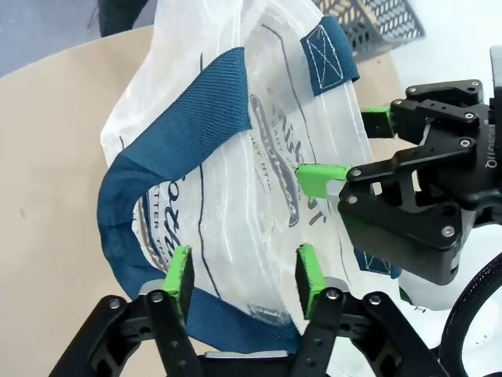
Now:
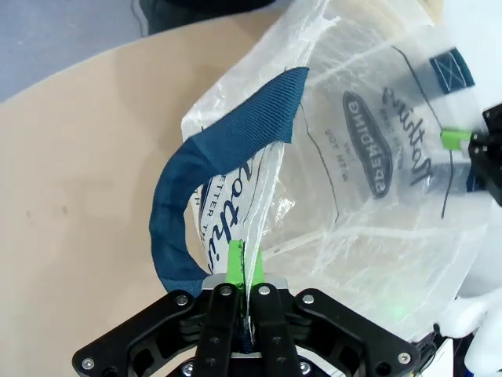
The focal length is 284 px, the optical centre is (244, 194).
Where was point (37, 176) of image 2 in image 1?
out of view
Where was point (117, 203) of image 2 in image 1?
[72, 212]
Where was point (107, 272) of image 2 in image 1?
[60, 283]
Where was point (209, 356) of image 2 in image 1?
on the gripper
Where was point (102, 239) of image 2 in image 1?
[56, 249]
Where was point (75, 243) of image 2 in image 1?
[29, 251]
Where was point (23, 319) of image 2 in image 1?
out of view
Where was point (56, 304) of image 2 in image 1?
[11, 313]
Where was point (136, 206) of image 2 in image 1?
[91, 217]
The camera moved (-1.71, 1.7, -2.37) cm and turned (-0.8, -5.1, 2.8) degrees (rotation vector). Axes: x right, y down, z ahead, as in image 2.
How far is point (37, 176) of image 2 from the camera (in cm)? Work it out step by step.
Same point in image 1: out of view, so can't triangulate
Depth ≈ 32.1 cm
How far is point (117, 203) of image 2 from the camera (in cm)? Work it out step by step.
Same point in image 1: (72, 212)
Lens distortion: too large to triangulate
Depth ≈ 36.6 cm
